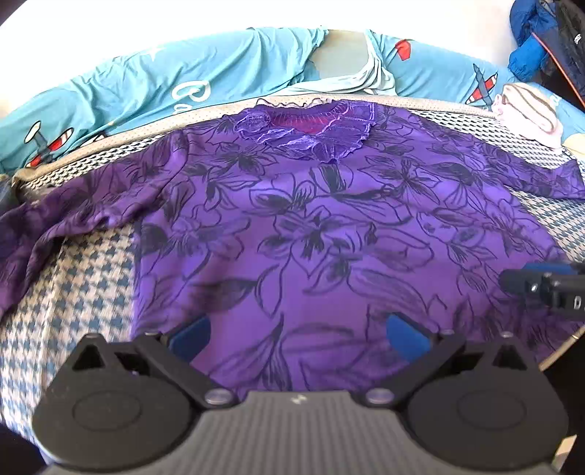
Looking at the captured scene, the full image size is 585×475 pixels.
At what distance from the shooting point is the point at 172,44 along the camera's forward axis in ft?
1.23

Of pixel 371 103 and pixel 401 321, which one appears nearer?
pixel 401 321

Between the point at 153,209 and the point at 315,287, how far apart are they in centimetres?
20.3

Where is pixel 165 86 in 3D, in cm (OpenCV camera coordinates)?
(-25.4, -31.5, 40.3)

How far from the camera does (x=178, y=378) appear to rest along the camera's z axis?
0.213ft

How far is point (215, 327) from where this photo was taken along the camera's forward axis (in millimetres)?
184

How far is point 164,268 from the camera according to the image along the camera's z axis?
0.699 ft

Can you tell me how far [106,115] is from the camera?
392mm

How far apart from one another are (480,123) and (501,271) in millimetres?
495

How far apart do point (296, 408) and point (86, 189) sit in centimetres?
37.5

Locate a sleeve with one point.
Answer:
[65,218]

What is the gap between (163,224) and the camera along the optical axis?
256 mm

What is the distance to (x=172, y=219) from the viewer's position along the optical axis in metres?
0.27

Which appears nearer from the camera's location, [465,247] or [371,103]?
[465,247]

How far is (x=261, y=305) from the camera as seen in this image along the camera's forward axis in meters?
0.20

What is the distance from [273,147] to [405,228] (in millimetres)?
204

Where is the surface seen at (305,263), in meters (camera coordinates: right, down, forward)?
(0.005, 0.009, 0.224)

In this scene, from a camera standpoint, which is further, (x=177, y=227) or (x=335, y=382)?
(x=177, y=227)
